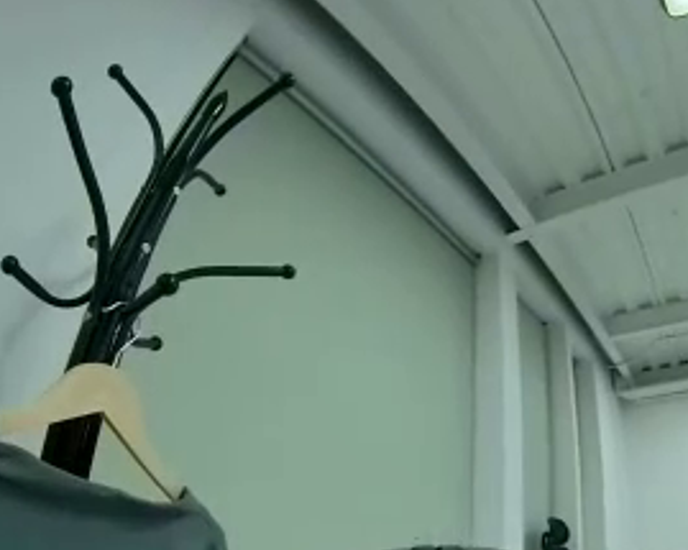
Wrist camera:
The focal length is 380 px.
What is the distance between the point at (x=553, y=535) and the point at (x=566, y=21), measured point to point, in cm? 265.3
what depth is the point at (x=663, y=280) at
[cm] 246.3
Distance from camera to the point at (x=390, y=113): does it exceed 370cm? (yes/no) No
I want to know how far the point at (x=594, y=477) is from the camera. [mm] 2453
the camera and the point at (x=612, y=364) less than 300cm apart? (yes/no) No
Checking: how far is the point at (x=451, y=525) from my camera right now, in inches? 53.4
